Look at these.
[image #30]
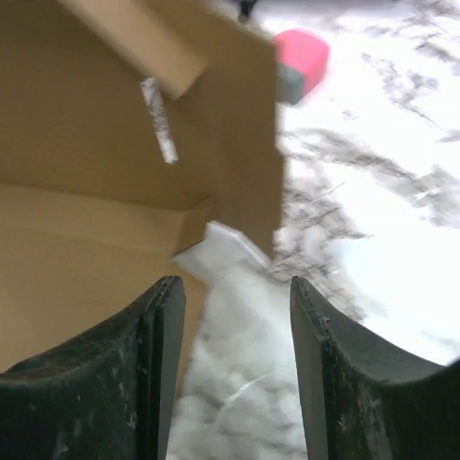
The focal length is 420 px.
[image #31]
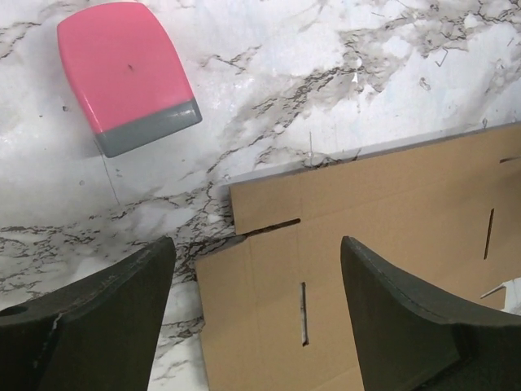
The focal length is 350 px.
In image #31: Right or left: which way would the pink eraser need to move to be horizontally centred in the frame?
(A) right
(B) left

A

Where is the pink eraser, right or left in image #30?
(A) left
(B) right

B

